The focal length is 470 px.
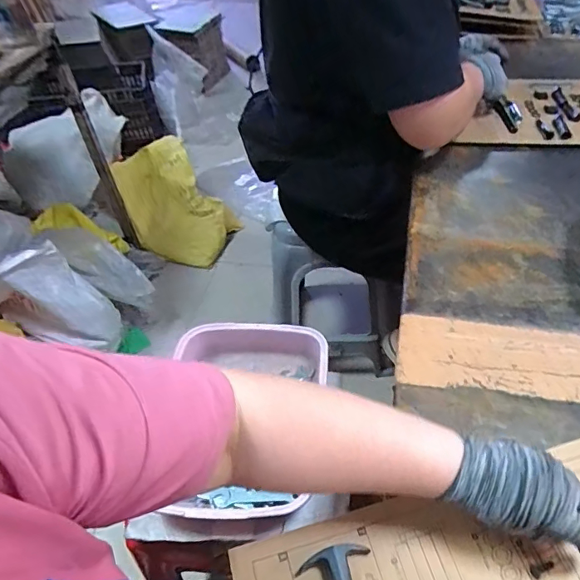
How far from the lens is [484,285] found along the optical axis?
595 millimetres

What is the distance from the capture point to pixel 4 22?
1.481m

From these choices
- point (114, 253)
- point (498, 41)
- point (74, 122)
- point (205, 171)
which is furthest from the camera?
point (205, 171)

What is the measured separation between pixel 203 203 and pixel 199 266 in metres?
0.286

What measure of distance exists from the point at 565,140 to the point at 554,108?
16.3cm

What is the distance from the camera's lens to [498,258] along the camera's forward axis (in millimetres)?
638

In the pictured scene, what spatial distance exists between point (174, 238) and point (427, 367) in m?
1.679

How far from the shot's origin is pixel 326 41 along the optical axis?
2.736 feet

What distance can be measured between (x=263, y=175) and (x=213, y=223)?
3.356 ft

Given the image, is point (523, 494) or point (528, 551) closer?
point (523, 494)

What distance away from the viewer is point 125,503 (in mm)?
238

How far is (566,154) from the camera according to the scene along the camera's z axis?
857 mm

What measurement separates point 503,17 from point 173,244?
1.367m

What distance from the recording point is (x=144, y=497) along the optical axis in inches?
9.75

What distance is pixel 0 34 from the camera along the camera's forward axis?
147.5 cm

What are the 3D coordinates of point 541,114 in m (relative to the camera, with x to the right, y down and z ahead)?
(0.526, -0.355, 0.976)

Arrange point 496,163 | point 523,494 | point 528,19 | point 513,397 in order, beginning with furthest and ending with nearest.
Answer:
point 528,19
point 496,163
point 513,397
point 523,494

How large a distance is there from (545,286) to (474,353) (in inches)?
6.65

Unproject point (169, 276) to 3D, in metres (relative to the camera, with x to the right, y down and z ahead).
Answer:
(-0.450, -0.027, 1.959)

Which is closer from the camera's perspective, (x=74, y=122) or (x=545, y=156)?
(x=545, y=156)

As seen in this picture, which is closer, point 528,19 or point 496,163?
point 496,163

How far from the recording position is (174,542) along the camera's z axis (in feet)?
1.970

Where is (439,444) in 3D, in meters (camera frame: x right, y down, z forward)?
(0.111, 0.115, 0.318)
